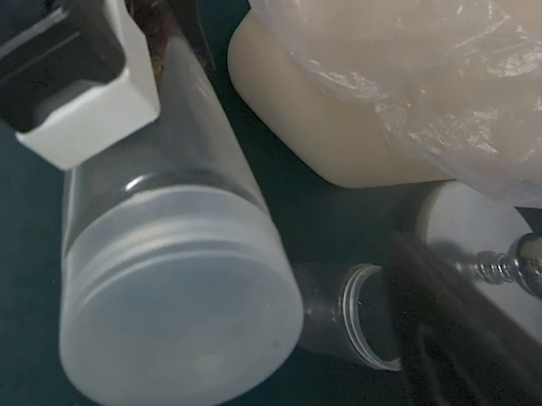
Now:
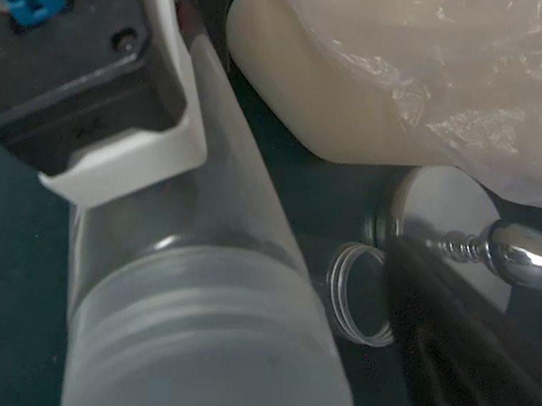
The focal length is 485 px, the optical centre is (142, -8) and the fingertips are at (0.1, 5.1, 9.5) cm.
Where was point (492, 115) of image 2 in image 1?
[467, 117]
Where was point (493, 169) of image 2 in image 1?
[481, 173]
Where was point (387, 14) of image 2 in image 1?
[353, 30]
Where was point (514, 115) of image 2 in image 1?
[487, 115]
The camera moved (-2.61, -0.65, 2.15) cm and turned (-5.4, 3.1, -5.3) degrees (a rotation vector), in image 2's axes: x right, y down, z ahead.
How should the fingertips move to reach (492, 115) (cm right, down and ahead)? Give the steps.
In image 1: (467, 117)
Lens distortion: small
Without the rotation = (467, 117) rotated by (5.4, -3.1, 5.3) degrees = (414, 93)
Shift in x = 414 - 492 = -78 px
Pixels from centre = 414 - 142 = 272 px
Depth = (focal length * move right - pixels from centre * move ahead) / shift = (485 * (-2.61) - 272 * 2.15) / (-78) = (-1265.85 - 584.8) / (-78) = -1850.65 / (-78) = 23.7 cm
Right of the camera: about 17.0 cm
Down from the camera: about 5.6 cm
Offset = (right, down, depth) - fingertips = (17.0, 5.6, 23.7) - (0.1, 5.1, 9.5) = (16.9, 0.5, 14.2) cm
Between the fingers? no
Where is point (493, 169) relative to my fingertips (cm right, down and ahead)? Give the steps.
In image 1: (481, 173)
Lens distortion: small
Without the rotation = (481, 173) rotated by (5.4, -3.1, 5.3) degrees = (419, 145)
Shift in x = 419 - 493 = -74 px
Pixels from centre = 419 - 142 = 277 px
Depth = (focal length * move right - pixels from centre * move ahead) / shift = (485 * (-2.61) - 277 * 2.15) / (-74) = (-1265.85 - 595.55) / (-74) = -1861.4 / (-74) = 25.2 cm
Right of the camera: about 18.2 cm
Down from the camera: about 8.7 cm
Offset = (right, down, depth) - fingertips = (18.2, 8.7, 25.2) - (0.1, 5.1, 9.5) = (18.1, 3.6, 15.7) cm
Between the fingers? no
